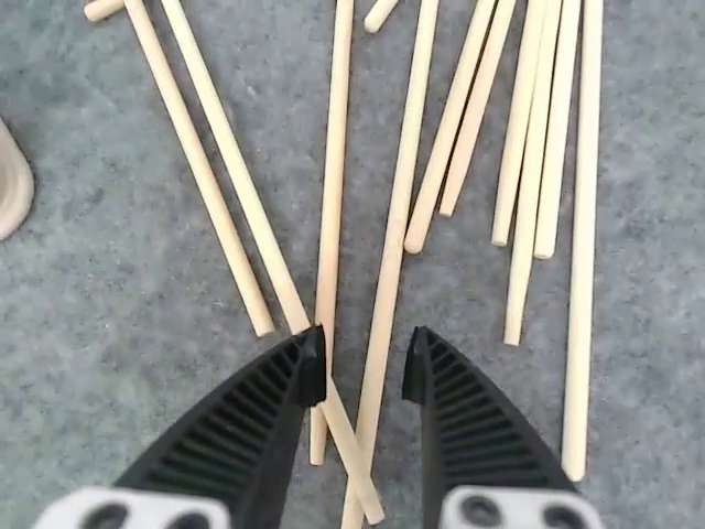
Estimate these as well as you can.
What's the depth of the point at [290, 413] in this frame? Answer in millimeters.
about 102 millimeters

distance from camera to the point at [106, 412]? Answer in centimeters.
about 14.7 centimeters

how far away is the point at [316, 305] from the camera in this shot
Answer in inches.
about 5.8 inches

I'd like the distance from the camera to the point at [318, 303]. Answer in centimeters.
about 14.7 centimeters

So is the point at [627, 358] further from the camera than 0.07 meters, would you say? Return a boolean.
true

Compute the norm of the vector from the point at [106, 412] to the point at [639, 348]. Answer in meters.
about 0.156 meters

